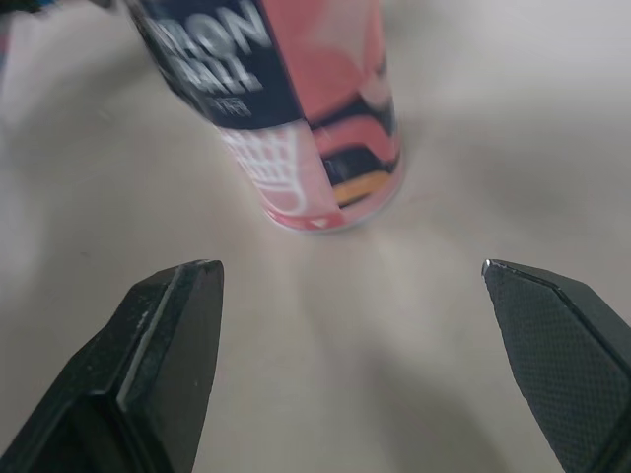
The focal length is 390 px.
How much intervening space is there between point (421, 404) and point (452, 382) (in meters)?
0.011

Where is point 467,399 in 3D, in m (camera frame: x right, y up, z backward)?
(0.042, -0.045, -0.107)

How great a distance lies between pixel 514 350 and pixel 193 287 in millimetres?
71

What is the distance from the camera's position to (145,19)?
4.04 inches

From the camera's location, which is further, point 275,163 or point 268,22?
point 275,163

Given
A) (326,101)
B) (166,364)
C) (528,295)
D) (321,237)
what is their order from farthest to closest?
1. (321,237)
2. (326,101)
3. (528,295)
4. (166,364)

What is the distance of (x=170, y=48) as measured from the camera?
4.18 inches

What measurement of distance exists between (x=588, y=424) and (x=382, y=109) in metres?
0.108

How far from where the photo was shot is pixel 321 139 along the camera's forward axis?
12.9 cm

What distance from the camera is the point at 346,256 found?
6.10 inches

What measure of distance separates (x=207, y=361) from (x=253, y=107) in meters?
0.074

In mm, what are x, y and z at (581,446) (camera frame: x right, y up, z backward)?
(45, -36, -65)

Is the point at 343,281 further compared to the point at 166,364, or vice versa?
the point at 343,281

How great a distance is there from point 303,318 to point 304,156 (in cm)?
5.8

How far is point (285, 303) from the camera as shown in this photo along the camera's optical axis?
147 millimetres

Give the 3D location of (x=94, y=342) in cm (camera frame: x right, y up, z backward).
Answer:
(-3.5, -1.7, -6.1)

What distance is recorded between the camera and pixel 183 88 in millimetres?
118

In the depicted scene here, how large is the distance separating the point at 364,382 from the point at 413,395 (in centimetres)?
1.6

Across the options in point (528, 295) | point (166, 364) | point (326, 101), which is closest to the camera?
point (166, 364)

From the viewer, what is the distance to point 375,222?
16.2cm

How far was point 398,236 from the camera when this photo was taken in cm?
15.5

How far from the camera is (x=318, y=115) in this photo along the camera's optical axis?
12.2 cm
